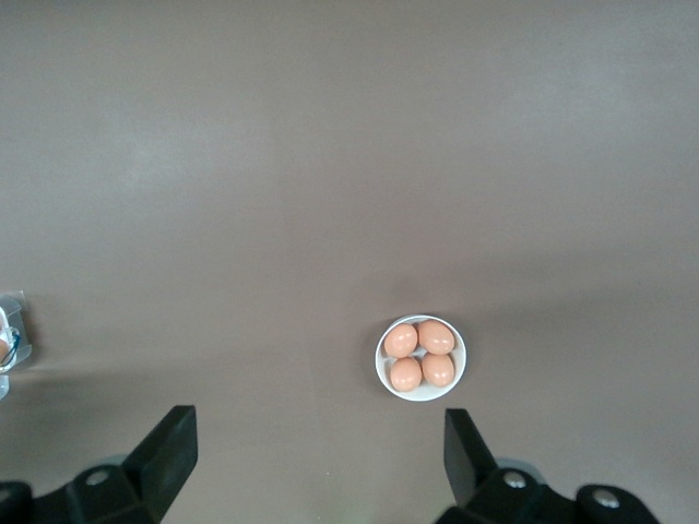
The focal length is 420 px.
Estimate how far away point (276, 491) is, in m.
0.635
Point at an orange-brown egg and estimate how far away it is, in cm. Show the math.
Pixel: (406, 373)
Edges: (406, 357), (406, 391)
Size in the image = 391 - 357 = 34 px
Actual size: about 4.3 cm
Depth = focal length * actual size / size in the image = 420 * 4.3 / 34 = 53.1 cm
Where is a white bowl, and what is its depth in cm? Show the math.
Pixel: (426, 392)
Edges: (376, 358), (465, 358)
Size in the image = 465 - 376 = 89 px
Actual size: about 11.7 cm
Depth = focal length * actual size / size in the image = 420 * 11.7 / 89 = 55.2 cm
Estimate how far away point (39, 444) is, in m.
0.615
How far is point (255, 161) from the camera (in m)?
0.546
